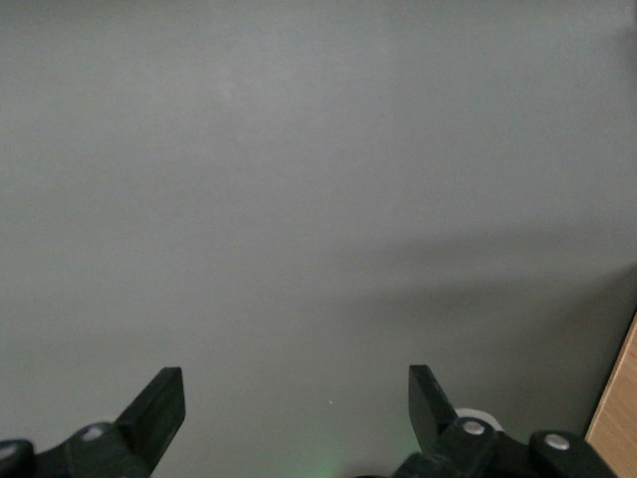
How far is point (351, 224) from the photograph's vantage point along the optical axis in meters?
0.533

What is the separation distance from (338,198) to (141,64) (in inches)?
12.20

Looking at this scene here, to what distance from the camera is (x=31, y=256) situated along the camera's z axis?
0.578 m

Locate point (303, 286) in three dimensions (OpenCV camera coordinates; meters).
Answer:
(-0.026, 0.061, 0.561)

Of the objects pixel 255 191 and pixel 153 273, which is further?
pixel 153 273

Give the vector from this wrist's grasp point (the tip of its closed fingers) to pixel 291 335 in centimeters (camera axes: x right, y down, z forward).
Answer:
(-3.3, 8.5, 41.9)

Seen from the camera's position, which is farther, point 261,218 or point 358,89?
point 261,218

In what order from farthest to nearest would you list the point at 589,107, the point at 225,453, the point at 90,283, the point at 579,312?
the point at 225,453, the point at 90,283, the point at 579,312, the point at 589,107

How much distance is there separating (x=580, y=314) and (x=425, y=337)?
0.218 metres

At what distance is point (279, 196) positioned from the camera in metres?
0.530

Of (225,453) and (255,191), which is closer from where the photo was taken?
(255,191)

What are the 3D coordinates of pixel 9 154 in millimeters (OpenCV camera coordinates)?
(-438, -126, 540)

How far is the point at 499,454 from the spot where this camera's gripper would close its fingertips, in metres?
0.087

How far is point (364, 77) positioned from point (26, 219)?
20.62 inches

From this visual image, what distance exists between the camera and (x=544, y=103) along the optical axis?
1.563 ft

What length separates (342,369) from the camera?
59.2 centimetres

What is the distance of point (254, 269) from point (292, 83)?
0.258 m

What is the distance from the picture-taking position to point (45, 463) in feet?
0.329

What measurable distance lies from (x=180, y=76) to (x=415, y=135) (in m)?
0.314

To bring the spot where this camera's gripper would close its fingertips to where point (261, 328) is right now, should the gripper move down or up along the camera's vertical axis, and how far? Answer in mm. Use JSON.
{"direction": "down", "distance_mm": 74}

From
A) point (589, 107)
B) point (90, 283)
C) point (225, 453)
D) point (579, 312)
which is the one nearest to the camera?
point (589, 107)

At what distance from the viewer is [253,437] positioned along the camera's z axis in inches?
25.03

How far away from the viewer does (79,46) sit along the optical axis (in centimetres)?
49.7

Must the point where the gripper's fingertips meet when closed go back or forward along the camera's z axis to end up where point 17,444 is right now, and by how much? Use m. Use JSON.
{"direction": "back", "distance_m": 0.064}

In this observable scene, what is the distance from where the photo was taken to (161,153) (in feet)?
1.726

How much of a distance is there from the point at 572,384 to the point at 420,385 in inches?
22.92

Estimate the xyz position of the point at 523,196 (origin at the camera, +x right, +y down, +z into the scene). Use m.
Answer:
(0.266, -0.063, 0.507)
